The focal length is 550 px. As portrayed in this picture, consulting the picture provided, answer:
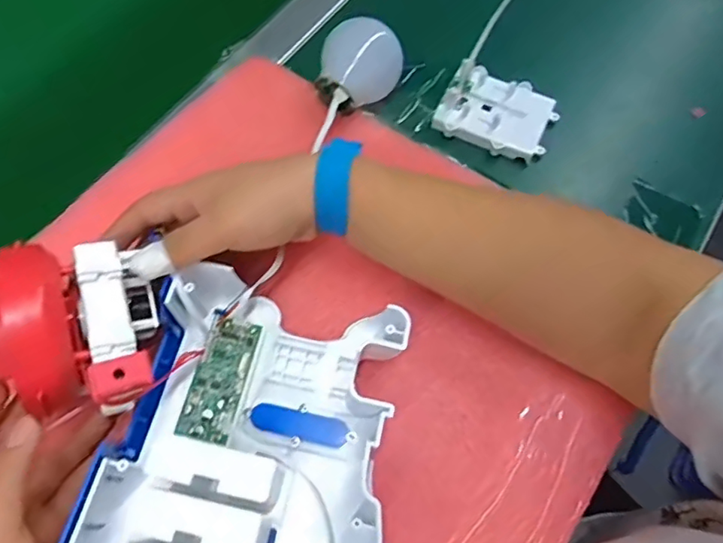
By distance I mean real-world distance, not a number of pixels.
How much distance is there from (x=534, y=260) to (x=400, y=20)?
0.556m

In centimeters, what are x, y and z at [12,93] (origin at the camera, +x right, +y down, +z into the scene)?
(-55.3, -28.2, 87.8)

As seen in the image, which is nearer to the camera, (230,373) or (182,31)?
(230,373)

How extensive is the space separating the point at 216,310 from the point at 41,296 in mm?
103

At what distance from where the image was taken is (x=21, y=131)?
0.897 m

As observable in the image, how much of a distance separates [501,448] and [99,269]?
0.242 m

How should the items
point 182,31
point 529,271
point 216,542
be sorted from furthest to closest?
point 182,31 → point 529,271 → point 216,542

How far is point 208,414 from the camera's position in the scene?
0.315 meters

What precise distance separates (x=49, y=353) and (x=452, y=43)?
0.634 meters

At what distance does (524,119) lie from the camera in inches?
16.74

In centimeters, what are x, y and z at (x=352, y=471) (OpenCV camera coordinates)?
(-0.5, 10.9, 30.1)

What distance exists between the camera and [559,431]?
1.065 ft

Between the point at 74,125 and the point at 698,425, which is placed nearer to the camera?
the point at 698,425

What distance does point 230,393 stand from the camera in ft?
1.059

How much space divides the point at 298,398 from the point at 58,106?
0.838 meters

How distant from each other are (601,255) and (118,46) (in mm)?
895

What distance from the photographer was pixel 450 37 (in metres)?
0.724

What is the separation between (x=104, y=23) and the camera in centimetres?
89.5

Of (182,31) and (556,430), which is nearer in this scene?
(556,430)

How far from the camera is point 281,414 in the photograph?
0.307 meters

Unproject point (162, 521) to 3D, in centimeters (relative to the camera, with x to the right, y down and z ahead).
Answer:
(-8.8, 11.0, 24.4)

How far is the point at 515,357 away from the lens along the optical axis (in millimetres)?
343

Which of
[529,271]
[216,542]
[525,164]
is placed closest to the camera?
[216,542]
